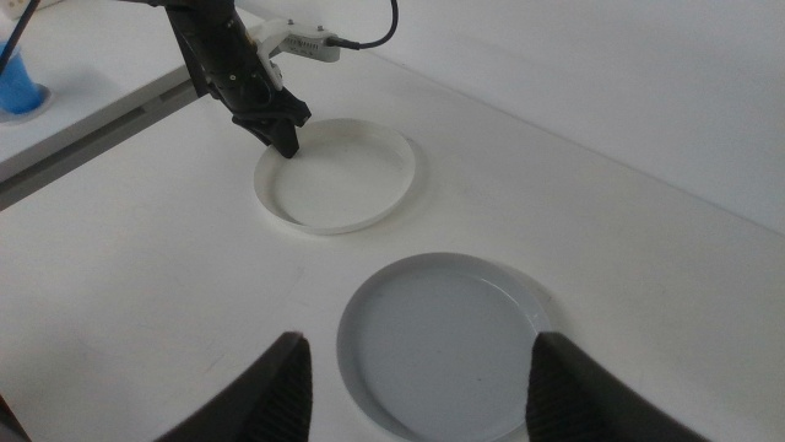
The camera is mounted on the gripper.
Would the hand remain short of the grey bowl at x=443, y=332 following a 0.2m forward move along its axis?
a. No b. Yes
b
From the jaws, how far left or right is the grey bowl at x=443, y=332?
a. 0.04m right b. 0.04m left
a
